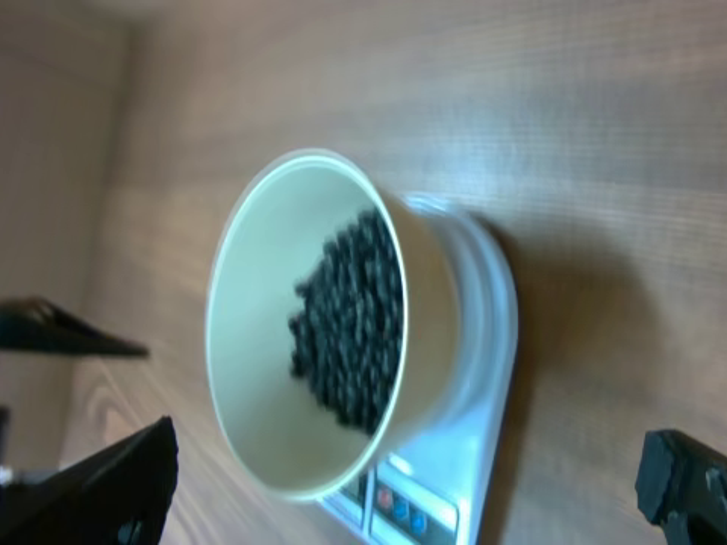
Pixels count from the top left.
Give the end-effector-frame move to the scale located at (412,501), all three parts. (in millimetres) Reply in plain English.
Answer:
Roughly 3 millimetres to the left, 166 millimetres down and 130 millimetres forward.
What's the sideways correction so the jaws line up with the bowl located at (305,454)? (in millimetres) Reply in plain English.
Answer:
It comes to 61 millimetres to the left.
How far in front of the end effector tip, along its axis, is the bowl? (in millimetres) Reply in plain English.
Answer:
I'd say 129 millimetres.
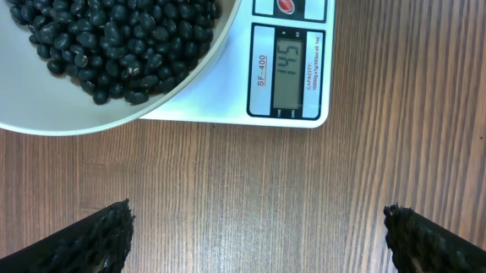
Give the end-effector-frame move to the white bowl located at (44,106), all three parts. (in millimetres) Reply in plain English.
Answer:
Roughly 118 millimetres to the left, 15 millimetres up and 63 millimetres forward.
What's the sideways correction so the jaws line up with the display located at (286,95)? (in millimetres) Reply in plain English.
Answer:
It comes to 16 millimetres to the right.
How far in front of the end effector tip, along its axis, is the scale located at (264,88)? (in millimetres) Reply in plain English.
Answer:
I'd say 119 millimetres.
